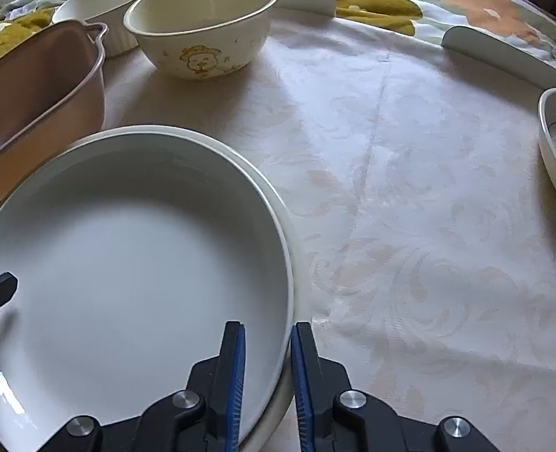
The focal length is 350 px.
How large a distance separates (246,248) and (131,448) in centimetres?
9.3

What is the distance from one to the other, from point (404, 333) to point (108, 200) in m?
0.167

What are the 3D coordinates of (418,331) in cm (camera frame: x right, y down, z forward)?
(7.1, 5.2, 15.8)

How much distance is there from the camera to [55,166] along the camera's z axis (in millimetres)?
155

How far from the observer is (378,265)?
0.174m

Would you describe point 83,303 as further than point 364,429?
Yes

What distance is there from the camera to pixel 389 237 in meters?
0.181

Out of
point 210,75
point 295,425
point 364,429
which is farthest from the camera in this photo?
point 210,75

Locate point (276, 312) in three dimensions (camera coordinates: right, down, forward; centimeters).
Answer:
(0.0, 3.3, 12.7)

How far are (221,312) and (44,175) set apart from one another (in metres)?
0.123

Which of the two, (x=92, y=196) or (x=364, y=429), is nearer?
(x=364, y=429)

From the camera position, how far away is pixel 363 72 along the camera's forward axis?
0.241 m

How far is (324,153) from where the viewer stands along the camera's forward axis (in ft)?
0.676

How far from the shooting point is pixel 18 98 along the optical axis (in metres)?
0.227

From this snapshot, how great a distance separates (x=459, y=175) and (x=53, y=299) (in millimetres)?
250

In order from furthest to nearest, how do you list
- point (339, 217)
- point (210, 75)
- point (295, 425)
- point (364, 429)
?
point (210, 75)
point (339, 217)
point (295, 425)
point (364, 429)

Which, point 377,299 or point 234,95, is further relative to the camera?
point 234,95

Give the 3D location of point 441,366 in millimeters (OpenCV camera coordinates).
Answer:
(83, 69, 149)

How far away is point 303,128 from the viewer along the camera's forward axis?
0.215 m

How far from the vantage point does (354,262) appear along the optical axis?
0.175 m

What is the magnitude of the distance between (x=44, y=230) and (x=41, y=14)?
31.88 inches

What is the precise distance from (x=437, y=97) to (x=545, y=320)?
0.176 m

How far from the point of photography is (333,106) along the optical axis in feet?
0.735
